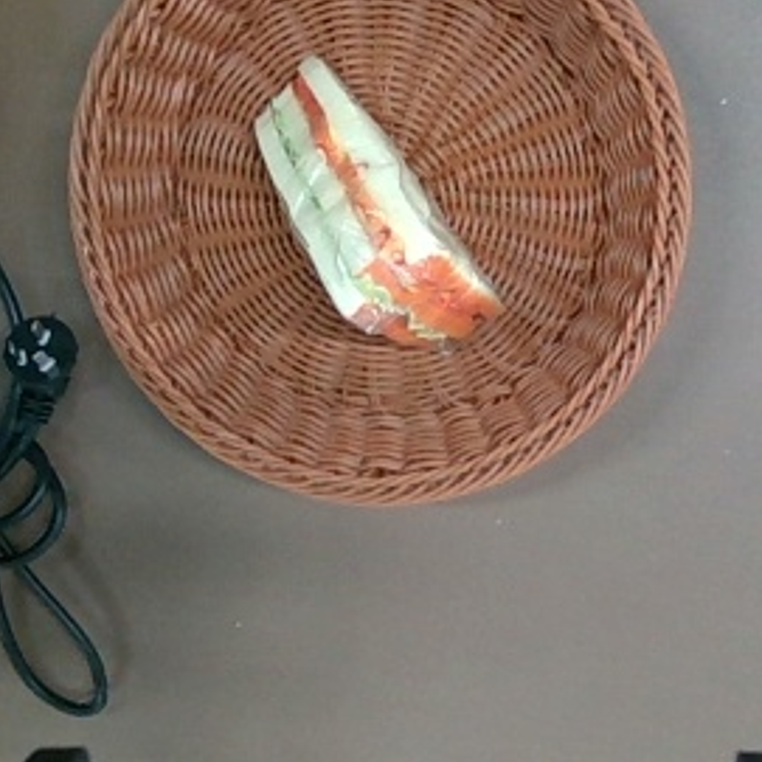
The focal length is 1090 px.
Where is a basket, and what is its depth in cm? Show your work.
Position in the image: (468, 18)
Edge pixels: (71, 185), (690, 185)
Size in the image = 690 - 71 = 619 px
Physical size ~ 29.0 cm
Distance = focal length * physical size / size in the image = 1090 * 29.0 / 619 = 51.1 cm
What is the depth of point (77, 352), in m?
0.583
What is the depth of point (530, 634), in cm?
60.7
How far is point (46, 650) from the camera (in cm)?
61.9
